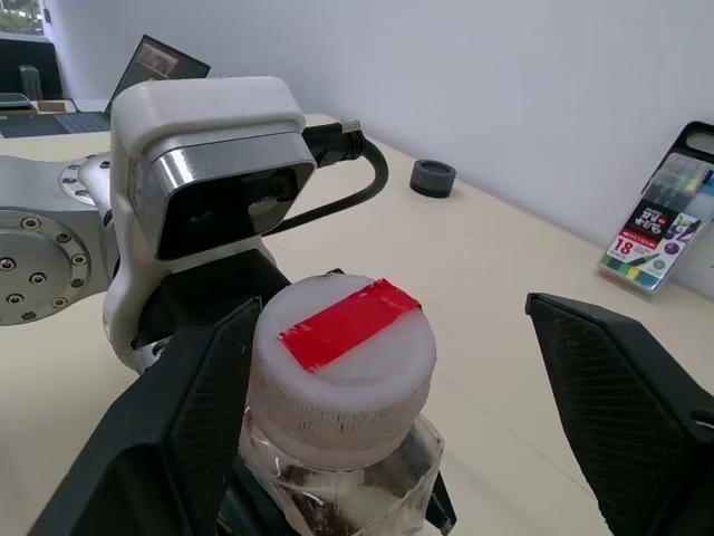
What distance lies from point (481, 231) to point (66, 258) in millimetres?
492

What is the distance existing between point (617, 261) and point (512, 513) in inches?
14.51

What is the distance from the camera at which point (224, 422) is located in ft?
0.247

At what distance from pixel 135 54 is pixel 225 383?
1.254 metres

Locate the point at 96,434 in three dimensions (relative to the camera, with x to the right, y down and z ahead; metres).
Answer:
(-0.034, 0.022, 0.058)

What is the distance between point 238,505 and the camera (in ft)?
0.383

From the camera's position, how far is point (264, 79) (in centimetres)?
11.9

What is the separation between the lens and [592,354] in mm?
78

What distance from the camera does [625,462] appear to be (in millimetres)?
69

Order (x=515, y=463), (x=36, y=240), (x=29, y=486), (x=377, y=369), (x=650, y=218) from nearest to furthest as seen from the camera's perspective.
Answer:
1. (x=377, y=369)
2. (x=36, y=240)
3. (x=29, y=486)
4. (x=515, y=463)
5. (x=650, y=218)

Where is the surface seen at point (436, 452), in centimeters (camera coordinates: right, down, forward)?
(2.3, 4.8, 11.5)

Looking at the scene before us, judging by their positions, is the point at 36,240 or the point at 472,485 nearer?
the point at 36,240

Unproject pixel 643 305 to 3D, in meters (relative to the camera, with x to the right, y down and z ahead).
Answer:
(0.332, 0.040, 0.493)

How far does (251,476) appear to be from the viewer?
0.116 m

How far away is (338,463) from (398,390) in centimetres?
2.3

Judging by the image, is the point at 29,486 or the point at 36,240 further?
the point at 29,486

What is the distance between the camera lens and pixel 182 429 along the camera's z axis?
0.199 feet

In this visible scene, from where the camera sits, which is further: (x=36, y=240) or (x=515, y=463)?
(x=515, y=463)

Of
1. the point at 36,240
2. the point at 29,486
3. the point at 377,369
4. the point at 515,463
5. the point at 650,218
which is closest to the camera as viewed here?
the point at 377,369

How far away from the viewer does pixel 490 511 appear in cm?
25.2

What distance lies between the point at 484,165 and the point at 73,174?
0.618 metres

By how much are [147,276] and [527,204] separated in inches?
24.73

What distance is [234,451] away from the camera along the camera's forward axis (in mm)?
79
